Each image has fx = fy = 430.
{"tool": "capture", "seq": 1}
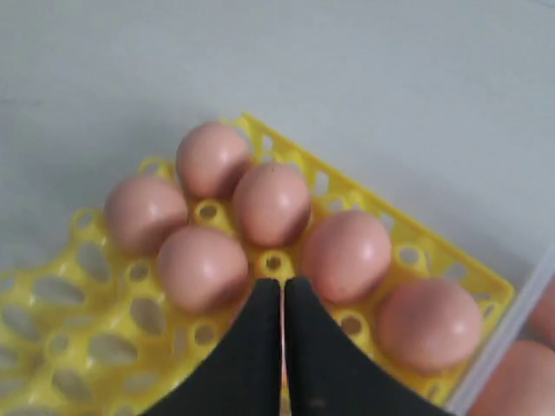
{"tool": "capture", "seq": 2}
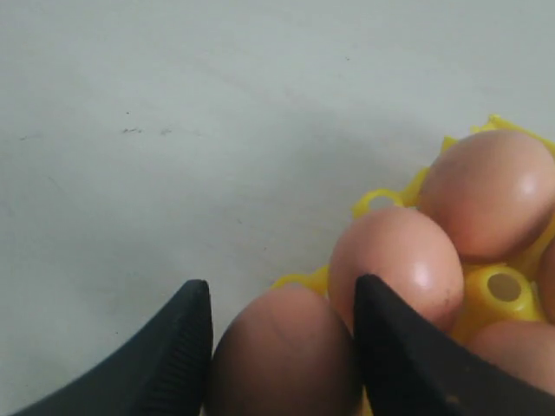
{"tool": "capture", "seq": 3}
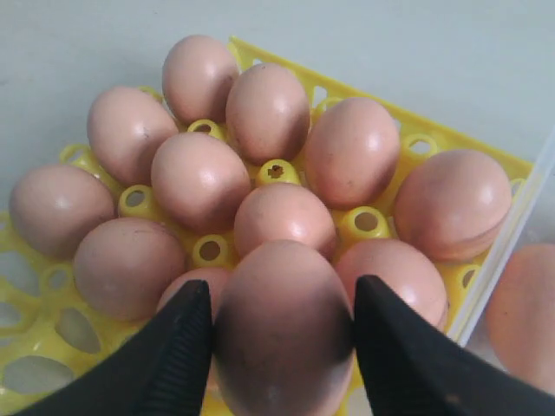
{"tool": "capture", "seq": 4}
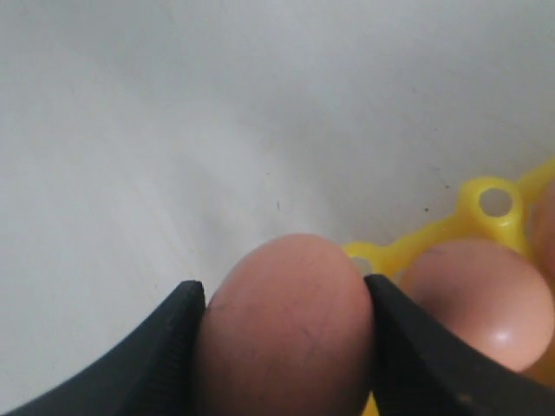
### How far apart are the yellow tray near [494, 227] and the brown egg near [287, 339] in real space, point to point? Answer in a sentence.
A straight line from the yellow tray near [494, 227] to the brown egg near [287, 339] would be 7.9 centimetres long.

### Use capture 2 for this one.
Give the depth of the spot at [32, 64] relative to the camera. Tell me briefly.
The spot at [32, 64] sits 32.8 centimetres from the camera.

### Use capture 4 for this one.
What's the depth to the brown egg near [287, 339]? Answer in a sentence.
The picture puts the brown egg near [287, 339] at a depth of 8.8 centimetres.

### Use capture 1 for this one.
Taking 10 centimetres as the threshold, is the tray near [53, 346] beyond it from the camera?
yes

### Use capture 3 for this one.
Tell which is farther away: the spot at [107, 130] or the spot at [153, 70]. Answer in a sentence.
Of the two, the spot at [107, 130] and the spot at [153, 70], the farther is the spot at [153, 70].

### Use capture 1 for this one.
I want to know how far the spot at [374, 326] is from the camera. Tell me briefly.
The spot at [374, 326] sits 19.3 centimetres from the camera.

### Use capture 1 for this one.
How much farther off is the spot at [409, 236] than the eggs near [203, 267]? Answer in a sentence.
From the viewpoint, the spot at [409, 236] is farther than the eggs near [203, 267] by approximately 4.7 centimetres.

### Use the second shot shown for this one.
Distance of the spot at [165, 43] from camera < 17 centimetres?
no

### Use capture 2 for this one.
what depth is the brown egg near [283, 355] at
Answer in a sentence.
The camera sees the brown egg near [283, 355] at a depth of 8.9 centimetres.

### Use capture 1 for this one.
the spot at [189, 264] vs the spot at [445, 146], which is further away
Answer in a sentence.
In terms of distance to the camera, between the spot at [189, 264] and the spot at [445, 146] the larger belongs to the spot at [445, 146].

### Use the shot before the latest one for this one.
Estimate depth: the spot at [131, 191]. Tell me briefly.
The spot at [131, 191] sits 19.1 centimetres from the camera.

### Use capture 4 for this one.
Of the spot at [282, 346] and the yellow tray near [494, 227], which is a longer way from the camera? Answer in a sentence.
Of the two, the spot at [282, 346] and the yellow tray near [494, 227], the farther is the yellow tray near [494, 227].

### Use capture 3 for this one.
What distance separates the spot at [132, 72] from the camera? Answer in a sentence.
The distance from the camera to the spot at [132, 72] is 31.4 centimetres.

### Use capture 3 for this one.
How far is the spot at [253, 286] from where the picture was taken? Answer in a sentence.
The distance between the lens and the spot at [253, 286] is 10.6 centimetres.

